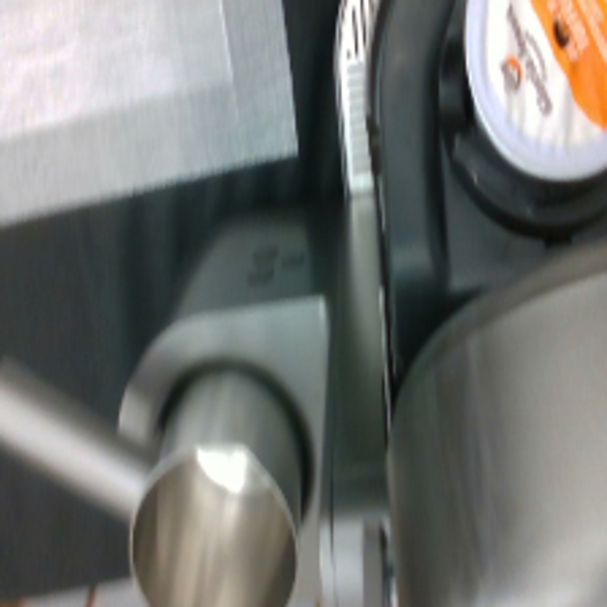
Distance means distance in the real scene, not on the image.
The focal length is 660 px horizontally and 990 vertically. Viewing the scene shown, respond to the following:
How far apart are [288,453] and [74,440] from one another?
11.4 cm

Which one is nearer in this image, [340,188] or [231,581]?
[231,581]

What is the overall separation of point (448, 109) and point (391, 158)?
0.062ft

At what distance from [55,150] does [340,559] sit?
348 mm

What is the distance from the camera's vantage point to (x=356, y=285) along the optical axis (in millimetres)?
374

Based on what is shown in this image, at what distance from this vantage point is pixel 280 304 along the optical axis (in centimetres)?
37.3

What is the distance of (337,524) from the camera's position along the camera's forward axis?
10.07 inches

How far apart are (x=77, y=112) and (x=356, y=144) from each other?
20.6 cm

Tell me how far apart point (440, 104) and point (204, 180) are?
323 millimetres

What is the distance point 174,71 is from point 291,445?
0.686 feet

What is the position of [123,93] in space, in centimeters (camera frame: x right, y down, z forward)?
(-13.7, -10.1, 48.4)

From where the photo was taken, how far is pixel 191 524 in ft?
1.397

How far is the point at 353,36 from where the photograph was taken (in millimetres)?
438

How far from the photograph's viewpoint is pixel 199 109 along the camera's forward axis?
19.00 inches

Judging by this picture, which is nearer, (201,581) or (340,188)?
(201,581)

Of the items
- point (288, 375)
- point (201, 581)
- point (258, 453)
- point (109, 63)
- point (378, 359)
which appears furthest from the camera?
point (109, 63)

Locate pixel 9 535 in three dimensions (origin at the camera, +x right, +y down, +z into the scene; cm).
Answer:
(-27.3, 13.9, 60.5)

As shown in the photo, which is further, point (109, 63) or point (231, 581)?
point (109, 63)

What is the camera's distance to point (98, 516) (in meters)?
0.587

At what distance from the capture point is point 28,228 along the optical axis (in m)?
0.519

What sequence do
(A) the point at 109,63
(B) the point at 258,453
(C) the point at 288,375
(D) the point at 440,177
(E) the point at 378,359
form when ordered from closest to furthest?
1. (D) the point at 440,177
2. (E) the point at 378,359
3. (B) the point at 258,453
4. (C) the point at 288,375
5. (A) the point at 109,63

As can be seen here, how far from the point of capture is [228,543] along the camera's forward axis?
43.8 cm

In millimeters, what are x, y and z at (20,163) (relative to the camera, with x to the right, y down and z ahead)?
(-220, -70, 505)
